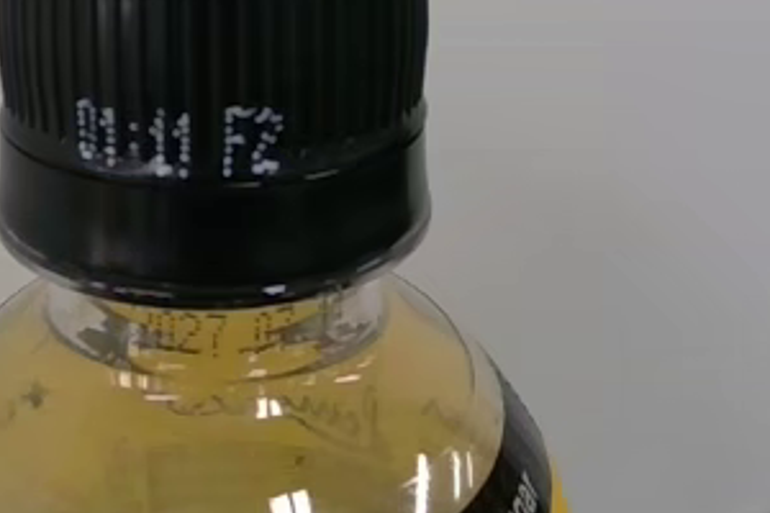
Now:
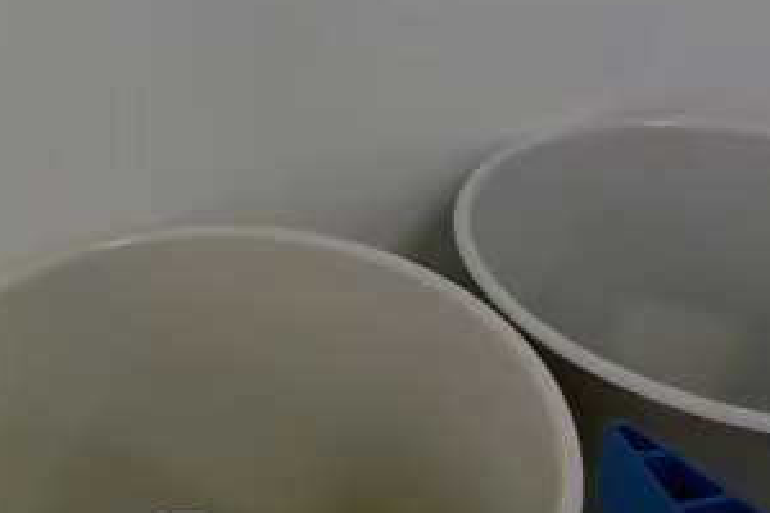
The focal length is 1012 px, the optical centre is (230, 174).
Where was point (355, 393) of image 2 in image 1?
out of view
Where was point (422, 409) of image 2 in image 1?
out of view
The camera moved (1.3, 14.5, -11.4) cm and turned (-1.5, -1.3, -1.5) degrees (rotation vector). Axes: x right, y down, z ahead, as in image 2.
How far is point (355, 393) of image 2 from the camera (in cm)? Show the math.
In image 1: out of view, so can't triangulate
Estimated depth ≈ 37.9 cm
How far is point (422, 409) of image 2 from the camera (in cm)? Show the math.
In image 1: out of view, so can't triangulate
Estimated depth ≈ 35.6 cm
